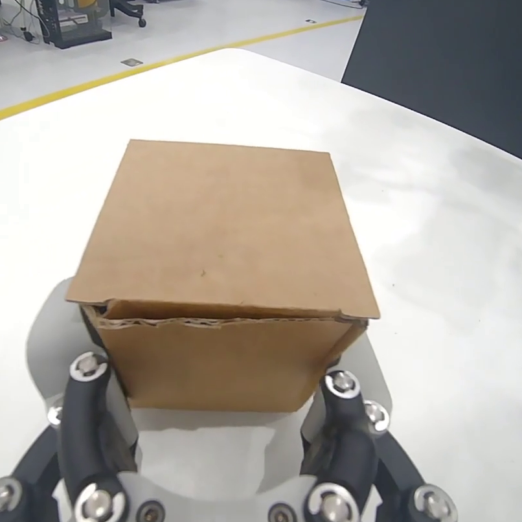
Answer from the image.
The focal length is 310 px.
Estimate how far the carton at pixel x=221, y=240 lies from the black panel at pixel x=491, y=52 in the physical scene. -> 100.4cm
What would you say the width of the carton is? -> 8.4cm
